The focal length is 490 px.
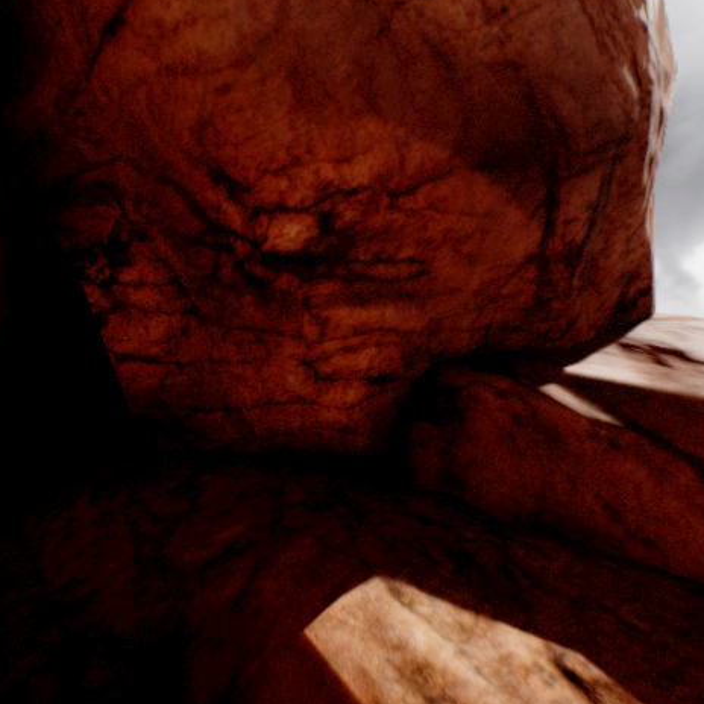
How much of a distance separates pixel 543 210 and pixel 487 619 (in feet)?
15.7

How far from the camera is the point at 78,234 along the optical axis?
19.2ft

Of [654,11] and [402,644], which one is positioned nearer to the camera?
[402,644]

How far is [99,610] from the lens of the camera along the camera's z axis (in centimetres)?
475

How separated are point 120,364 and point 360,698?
15.9 ft

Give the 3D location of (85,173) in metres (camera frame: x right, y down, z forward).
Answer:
(-3.30, -2.21, 5.58)

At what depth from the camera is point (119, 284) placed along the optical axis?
6105 mm

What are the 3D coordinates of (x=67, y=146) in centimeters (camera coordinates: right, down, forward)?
(-351, -254, 551)

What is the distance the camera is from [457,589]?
5.01 m

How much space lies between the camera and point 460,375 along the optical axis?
22.5ft

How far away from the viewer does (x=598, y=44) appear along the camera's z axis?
6135 millimetres

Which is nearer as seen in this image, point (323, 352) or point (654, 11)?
point (323, 352)

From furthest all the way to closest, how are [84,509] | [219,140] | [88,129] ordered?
1. [84,509]
2. [88,129]
3. [219,140]

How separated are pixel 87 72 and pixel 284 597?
601cm

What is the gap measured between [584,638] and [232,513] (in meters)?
3.69

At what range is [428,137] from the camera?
215 inches

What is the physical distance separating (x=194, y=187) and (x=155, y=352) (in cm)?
240

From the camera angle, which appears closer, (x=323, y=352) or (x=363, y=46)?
(x=363, y=46)

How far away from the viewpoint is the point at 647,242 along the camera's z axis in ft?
29.4

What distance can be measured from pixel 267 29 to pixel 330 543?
208 inches

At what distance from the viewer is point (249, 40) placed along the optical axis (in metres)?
4.57

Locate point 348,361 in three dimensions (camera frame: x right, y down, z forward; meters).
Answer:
(-0.07, 0.11, 6.24)

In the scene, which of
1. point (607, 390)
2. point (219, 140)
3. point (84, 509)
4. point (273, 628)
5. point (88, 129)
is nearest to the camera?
point (273, 628)
